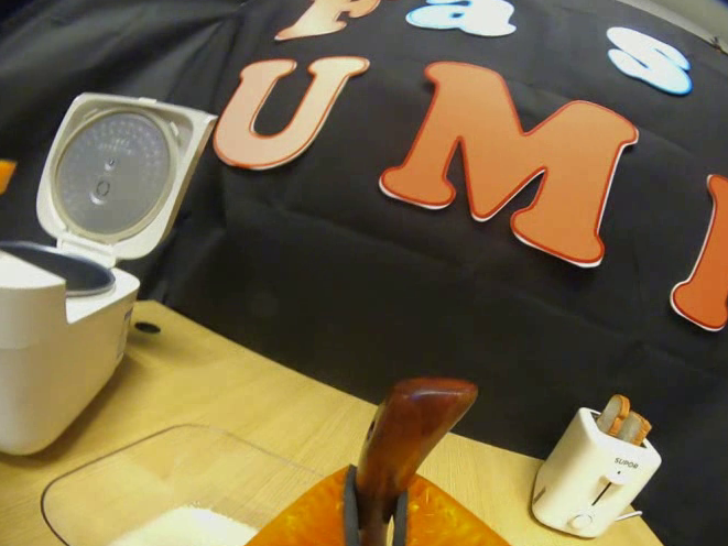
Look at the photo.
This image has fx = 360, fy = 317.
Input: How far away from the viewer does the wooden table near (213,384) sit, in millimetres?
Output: ~512 mm
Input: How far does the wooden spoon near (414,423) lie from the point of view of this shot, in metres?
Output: ~0.092 m
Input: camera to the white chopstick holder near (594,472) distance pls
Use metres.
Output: ~0.288 m
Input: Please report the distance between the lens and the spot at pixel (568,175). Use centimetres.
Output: ~46.4 cm
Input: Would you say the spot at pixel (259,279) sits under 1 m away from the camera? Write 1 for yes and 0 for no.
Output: 1
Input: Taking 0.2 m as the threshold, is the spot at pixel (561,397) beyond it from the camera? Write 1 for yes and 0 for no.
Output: 1
